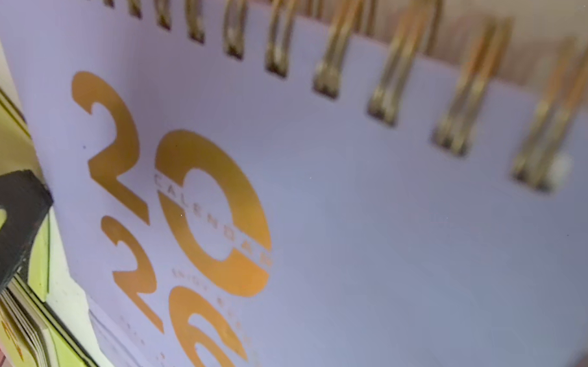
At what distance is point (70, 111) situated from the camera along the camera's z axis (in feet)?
0.408

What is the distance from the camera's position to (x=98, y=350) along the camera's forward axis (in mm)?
260

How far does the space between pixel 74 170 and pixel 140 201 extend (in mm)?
37

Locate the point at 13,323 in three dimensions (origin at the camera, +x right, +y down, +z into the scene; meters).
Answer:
(-0.217, 0.101, 0.308)

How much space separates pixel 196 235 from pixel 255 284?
20mm

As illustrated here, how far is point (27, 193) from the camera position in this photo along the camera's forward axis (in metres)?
0.159

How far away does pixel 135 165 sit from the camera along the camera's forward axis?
0.384 ft

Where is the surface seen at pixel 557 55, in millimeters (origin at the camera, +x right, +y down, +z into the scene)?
(32, -15, 61)

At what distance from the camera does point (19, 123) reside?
16.7cm

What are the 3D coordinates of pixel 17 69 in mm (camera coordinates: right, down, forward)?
(-93, -36, 132)

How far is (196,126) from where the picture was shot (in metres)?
0.095

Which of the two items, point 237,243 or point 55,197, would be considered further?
point 55,197

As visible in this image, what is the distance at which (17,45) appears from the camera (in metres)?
0.124

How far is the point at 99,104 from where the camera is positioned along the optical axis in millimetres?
113

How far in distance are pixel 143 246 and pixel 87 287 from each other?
73 millimetres

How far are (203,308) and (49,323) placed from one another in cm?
22.4

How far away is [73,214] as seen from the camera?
16.2cm
